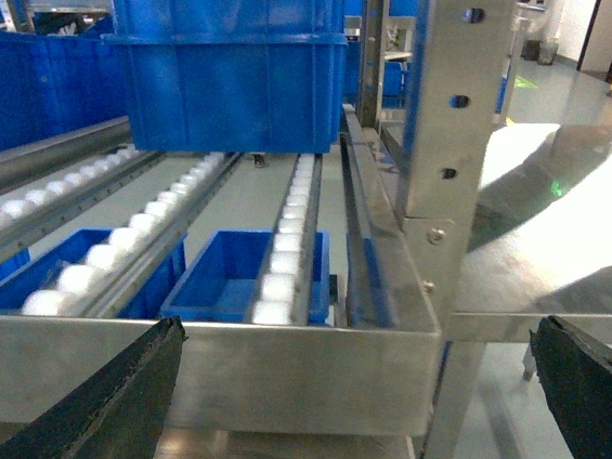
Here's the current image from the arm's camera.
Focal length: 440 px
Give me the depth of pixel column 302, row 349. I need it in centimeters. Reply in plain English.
It's roughly 21.2 cm from the lens.

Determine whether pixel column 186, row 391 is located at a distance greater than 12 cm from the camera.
yep

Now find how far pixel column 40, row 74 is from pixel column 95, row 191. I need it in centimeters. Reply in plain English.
It comes to 26.3 cm.

